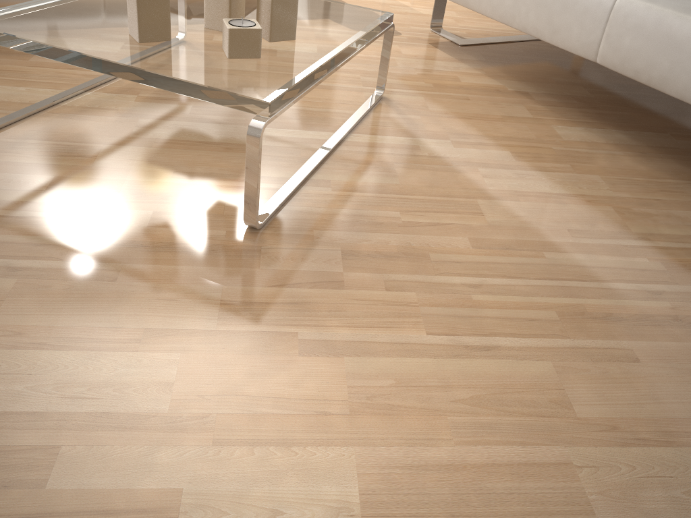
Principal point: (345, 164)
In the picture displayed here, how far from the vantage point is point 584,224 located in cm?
123

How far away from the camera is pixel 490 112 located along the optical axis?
1.71m

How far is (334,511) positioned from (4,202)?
80 cm

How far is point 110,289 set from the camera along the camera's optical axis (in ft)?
2.99

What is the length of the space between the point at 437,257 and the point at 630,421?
395 mm

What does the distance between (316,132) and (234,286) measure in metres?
0.60

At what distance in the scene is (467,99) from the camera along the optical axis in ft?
5.85

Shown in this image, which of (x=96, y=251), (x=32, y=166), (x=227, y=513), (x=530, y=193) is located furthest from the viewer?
(x=530, y=193)

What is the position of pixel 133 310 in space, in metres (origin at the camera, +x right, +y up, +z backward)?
(-0.31, -0.22, -0.88)

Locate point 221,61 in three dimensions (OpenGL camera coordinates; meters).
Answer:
(-0.24, 0.20, -1.12)

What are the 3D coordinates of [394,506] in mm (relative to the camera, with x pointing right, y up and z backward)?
(55, -385, -664)

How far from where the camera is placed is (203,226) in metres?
1.08

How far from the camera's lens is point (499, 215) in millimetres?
1227

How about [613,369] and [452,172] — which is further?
[452,172]

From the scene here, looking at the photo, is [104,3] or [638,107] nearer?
[104,3]

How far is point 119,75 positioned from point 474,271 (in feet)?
2.40

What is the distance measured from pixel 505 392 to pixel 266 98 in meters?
0.58

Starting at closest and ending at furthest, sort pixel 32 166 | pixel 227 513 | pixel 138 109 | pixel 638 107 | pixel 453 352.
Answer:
pixel 227 513 → pixel 453 352 → pixel 32 166 → pixel 138 109 → pixel 638 107

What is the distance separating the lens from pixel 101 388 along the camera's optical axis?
2.48 feet

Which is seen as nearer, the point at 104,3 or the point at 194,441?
the point at 194,441

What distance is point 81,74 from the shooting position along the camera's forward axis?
1623 millimetres

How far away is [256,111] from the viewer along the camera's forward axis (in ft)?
3.28

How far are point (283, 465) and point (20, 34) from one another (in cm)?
92
